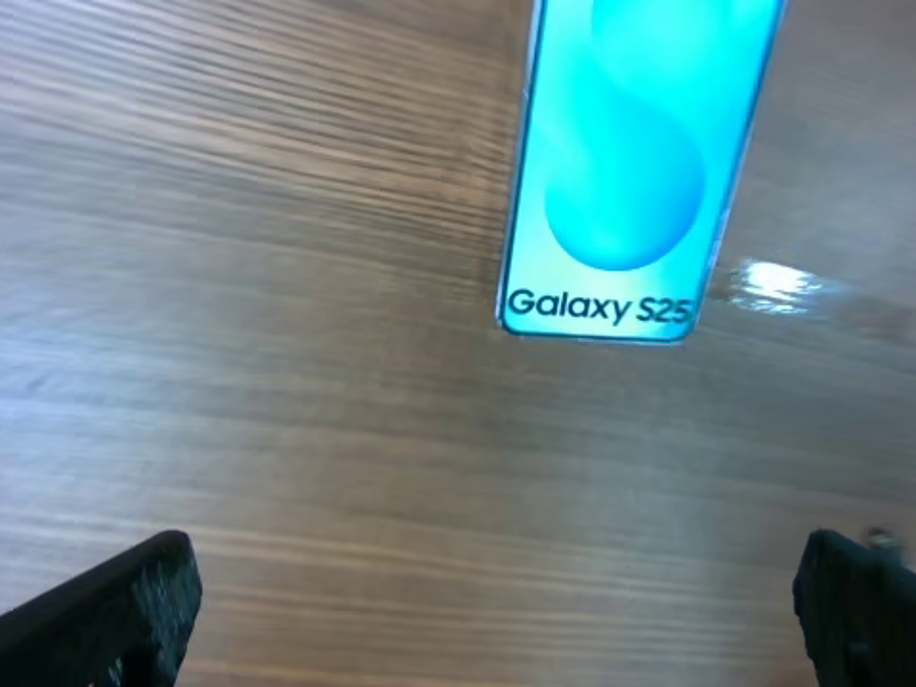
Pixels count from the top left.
How far must I push the gripper forward so the fingertips line up with the phone at (634, 172) in cm?
12.3
does the tool need to go right to center on the phone at (634, 172)
(Y/N)
Y
up or down, end-effector frame, gripper line to the phone at (634, 172), how far
I need it in cm.
up: 3.6
